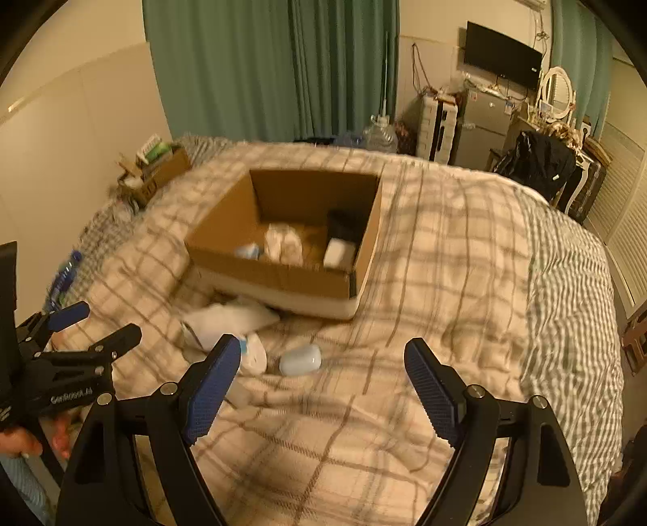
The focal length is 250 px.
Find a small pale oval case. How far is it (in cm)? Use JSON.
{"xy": [301, 359], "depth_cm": 27.4}
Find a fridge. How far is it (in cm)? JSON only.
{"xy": [485, 121], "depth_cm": 129.7}
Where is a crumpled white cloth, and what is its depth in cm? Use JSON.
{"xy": [283, 243], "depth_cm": 36.5}
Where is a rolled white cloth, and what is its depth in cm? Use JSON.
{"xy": [231, 320], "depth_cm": 29.4}
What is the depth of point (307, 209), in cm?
42.9
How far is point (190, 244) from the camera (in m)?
0.28
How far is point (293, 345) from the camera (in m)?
0.31
